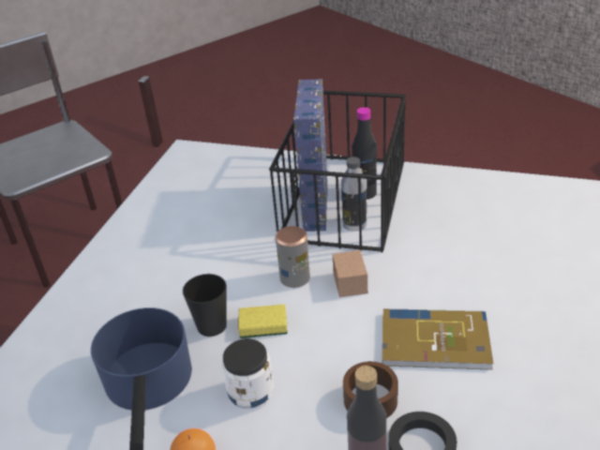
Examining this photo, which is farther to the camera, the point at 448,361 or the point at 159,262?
the point at 159,262

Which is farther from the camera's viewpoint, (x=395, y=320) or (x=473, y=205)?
(x=473, y=205)

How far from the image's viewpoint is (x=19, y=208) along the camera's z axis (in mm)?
2604

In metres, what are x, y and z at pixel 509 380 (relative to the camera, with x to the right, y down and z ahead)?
(0.375, 0.278, 1.250)

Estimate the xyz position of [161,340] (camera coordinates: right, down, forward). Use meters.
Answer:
(-0.272, 0.228, 1.372)

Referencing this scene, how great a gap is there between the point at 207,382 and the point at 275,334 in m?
0.166

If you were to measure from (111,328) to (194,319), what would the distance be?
0.158 metres

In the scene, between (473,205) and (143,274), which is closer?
(143,274)

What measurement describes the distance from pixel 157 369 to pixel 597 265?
931 millimetres

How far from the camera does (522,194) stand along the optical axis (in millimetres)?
1702

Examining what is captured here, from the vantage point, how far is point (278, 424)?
1207mm

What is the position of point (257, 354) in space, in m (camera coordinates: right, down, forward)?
(-0.073, 0.224, 1.202)

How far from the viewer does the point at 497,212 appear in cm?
165.2

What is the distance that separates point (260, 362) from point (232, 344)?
0.068m

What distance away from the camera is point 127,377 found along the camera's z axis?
119.4 cm

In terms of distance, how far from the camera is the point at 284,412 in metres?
1.227

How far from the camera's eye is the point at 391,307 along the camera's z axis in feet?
4.659

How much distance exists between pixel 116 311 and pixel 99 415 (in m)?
0.270

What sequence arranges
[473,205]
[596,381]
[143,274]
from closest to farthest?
[596,381], [143,274], [473,205]

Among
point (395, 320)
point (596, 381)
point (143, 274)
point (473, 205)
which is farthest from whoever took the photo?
point (473, 205)

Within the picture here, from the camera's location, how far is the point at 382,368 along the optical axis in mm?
1231

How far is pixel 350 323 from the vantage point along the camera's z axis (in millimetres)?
1390

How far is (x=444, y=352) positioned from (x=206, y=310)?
1.487 feet
